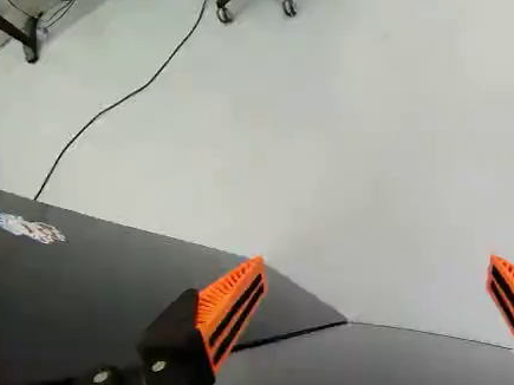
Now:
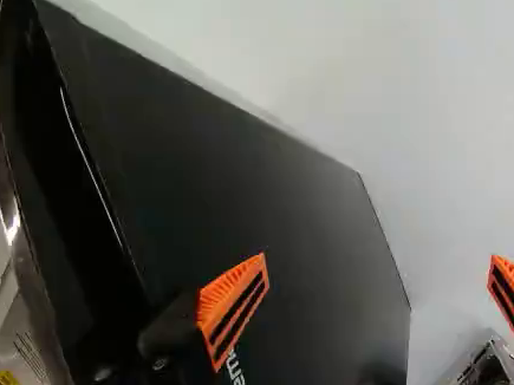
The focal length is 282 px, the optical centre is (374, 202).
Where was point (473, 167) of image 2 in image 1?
[473, 312]
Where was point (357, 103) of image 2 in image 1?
[352, 252]
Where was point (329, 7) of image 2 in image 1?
[324, 170]
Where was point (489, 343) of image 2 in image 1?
out of view
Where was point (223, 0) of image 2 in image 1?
[234, 168]
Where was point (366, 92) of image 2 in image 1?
[360, 241]
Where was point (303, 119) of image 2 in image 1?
[300, 271]
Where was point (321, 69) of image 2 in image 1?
[318, 222]
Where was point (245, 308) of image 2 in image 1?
on the gripper
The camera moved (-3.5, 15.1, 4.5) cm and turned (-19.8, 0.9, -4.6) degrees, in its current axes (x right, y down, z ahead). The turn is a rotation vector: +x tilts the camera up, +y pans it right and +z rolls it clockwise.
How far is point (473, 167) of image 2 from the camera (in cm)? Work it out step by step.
Same point in image 1: (473, 312)
Lens distortion: small
Corrected for the turn = (473, 312) rotated by (19.8, -0.9, 4.6) degrees = (456, 216)
Shift in y = 216 - 167 = 49 px
Pixels from centre = 216 - 202 = 14 px
Depth = (focal length * move down - pixels from centre * move ahead) / shift = (282 * 15.1 - 14 * 4.5) / 49 = (4258.2 - 63) / 49 = 4195.2 / 49 = 85.6 cm
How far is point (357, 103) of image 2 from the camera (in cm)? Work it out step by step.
Same point in image 1: (352, 252)
Lens distortion: small
Corrected for the turn = (352, 252) rotated by (19.8, -0.9, 4.6) degrees = (347, 152)
Shift in y = 152 - 103 = 49 px
Pixels from centre = 152 - 202 = -50 px
Depth = (focal length * move down - pixels from centre * move ahead) / shift = (282 * 15.1 - (-50) * 4.5) / 49 = (4258.2 - (-225)) / 49 = 4483.2 / 49 = 91.5 cm
